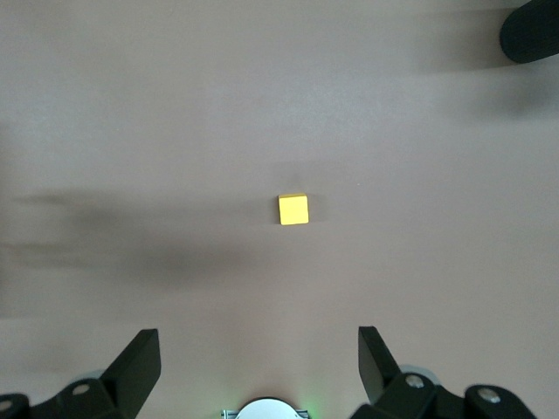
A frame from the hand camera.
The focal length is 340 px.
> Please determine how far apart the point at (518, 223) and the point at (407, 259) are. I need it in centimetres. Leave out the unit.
22.8
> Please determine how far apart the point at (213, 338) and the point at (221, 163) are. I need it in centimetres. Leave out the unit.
36.1
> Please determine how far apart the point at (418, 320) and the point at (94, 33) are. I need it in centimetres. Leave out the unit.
82.3
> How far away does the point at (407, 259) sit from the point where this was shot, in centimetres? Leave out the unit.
67.2
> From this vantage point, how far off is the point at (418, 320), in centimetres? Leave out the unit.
69.7
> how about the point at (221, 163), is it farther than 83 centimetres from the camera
No
